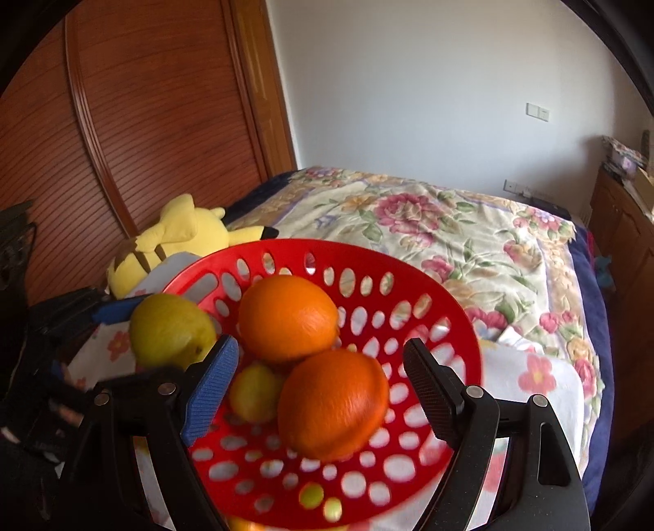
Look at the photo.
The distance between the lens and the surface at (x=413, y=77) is 123cm.
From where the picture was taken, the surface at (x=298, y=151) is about 213cm away.
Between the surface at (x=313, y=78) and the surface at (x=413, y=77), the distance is 78cm.
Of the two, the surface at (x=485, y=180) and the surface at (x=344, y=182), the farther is the surface at (x=485, y=180).
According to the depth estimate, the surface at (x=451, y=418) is 6cm from the camera.
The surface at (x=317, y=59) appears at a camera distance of 141cm.
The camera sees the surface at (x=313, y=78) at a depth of 155cm.
